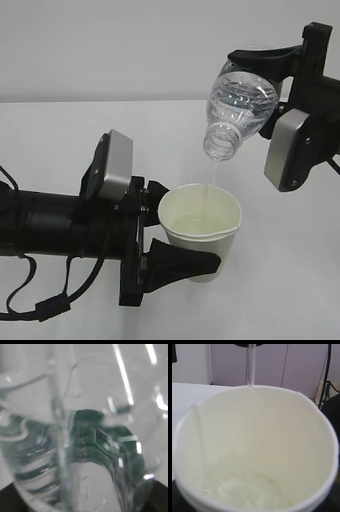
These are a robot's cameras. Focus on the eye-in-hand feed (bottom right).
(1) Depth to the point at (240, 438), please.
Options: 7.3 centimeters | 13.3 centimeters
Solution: 13.3 centimeters
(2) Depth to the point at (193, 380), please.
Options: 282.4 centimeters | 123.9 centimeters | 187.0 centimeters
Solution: 123.9 centimeters
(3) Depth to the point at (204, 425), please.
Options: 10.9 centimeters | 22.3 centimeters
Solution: 10.9 centimeters
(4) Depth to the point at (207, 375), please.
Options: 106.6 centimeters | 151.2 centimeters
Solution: 151.2 centimeters
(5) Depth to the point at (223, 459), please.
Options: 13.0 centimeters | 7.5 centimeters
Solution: 13.0 centimeters
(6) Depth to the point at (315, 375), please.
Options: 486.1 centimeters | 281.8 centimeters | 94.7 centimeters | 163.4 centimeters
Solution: 163.4 centimeters
